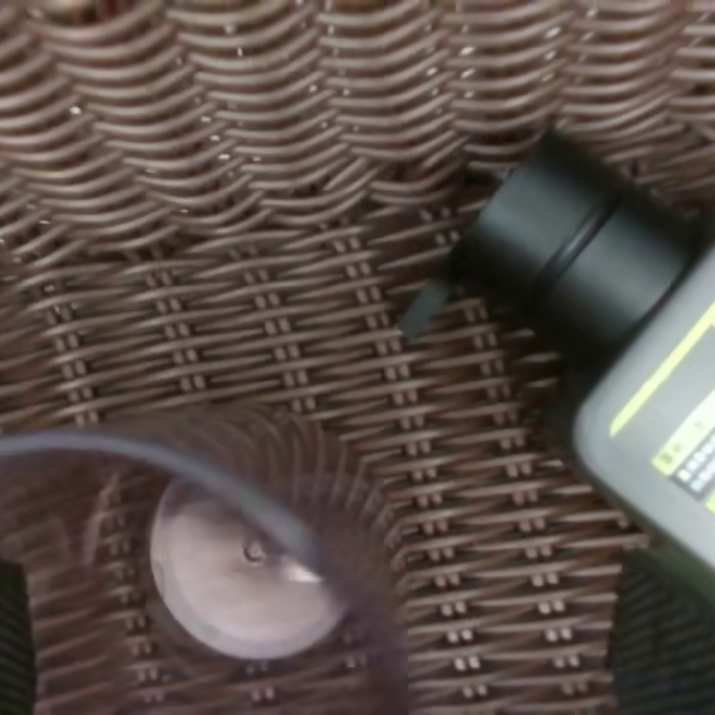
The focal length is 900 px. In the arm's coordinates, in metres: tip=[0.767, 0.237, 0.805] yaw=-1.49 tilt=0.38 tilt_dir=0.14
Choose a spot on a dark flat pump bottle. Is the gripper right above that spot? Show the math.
Dark flat pump bottle: pixel (682, 402)
Where the gripper would land: (319, 492)
Gap right in the image ≈ 0.058 m
Gap up in the image ≈ 0.022 m
Image right, in the arm's axes = (cos(yaw), sin(yaw)) = (cos(-1.49), sin(-1.49)) = (0.081, -0.997)
Image up, in the arm's axes = (-sin(yaw), cos(yaw)) = (0.997, 0.081)
Move = gap right × image right + gap up × image up = 0.058 × (0.081, -0.997) + 0.022 × (0.997, 0.081) = (0.027, -0.056) m
Goal = tip + move = (0.767, 0.237) + (0.027, -0.056) = (0.794, 0.181) m
Length of the move = √(0.027² + (-0.056)²) = 0.062 m
Lined up (within 0.02 m)? 0.062 ≥ 0.02, so no
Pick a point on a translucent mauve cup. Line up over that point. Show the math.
Translucent mauve cup: pixel (245, 563)
Where the gripper would land: (319, 492)
Gap right in the image ≈ -0.016 m
Gap up in the image ≈ -0.017 m
Image right, in the arm's axes = (cos(yaw), sin(yaw)) = (cos(-1.49), sin(-1.49)) = (0.081, -0.997)
Image up, in the arm's axes = (-sin(yaw), cos(yaw)) = (0.997, 0.081)
Move = gap right × image right + gap up × image up = -0.016 × (0.081, -0.997) + (-0.017) × (0.997, 0.081) = (-0.018, 0.015) m
Goal = tip + move = (0.767, 0.237) + (-0.018, 0.015) = (0.749, 0.252) m
Length of the move = √((-0.018)² + 0.015²) = 0.023 m
Lined up already (within 0.02 m)? 0.023 ≥ 0.02, so no
